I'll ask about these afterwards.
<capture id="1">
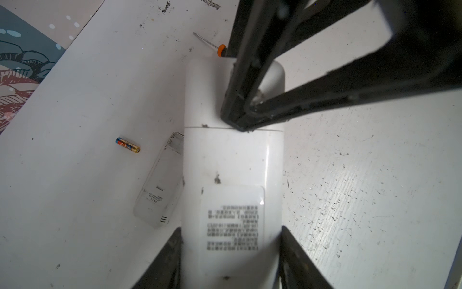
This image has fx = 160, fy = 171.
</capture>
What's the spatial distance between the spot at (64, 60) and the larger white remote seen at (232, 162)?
0.456 m

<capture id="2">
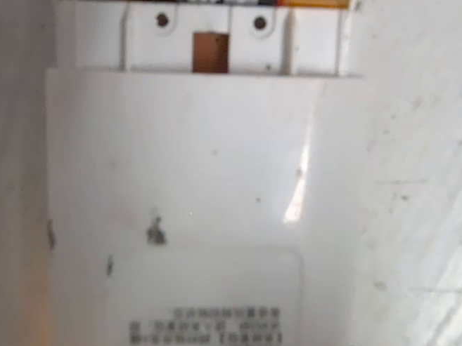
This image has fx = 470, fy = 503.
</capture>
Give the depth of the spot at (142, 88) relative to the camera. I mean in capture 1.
0.297 m

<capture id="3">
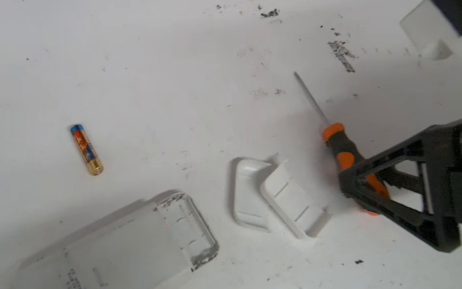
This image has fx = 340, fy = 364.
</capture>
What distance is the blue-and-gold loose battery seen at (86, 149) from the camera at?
0.249 m

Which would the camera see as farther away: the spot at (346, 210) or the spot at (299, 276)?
the spot at (346, 210)

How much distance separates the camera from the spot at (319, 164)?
0.321 m

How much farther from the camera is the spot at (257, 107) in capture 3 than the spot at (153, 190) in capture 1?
0.096 m

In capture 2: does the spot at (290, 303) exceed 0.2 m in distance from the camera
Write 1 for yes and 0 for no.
0

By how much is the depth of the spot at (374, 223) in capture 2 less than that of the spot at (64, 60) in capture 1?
0.236 m

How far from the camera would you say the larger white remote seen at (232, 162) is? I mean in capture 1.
0.081 m

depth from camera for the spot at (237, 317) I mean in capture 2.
0.084 m

